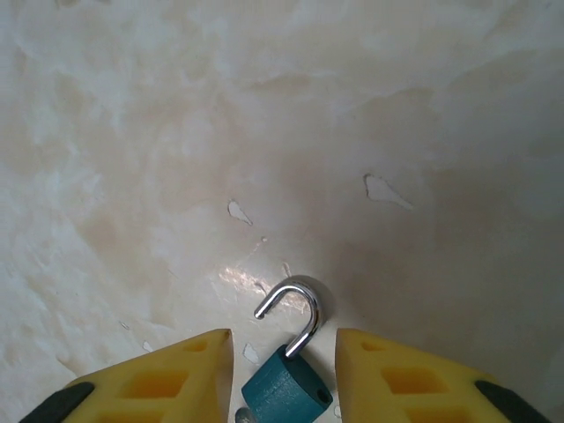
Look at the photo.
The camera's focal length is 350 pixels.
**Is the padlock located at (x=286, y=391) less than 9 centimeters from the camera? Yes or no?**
no

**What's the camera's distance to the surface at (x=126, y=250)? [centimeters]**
Looks like 15.5 centimeters.

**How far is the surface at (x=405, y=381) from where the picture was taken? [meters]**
0.073 meters or so.

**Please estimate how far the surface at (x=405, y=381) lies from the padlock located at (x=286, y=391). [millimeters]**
It's about 52 millimeters.

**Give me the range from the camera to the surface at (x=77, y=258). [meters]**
It's about 0.172 meters away.

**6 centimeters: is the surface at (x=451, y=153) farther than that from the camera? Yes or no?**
yes

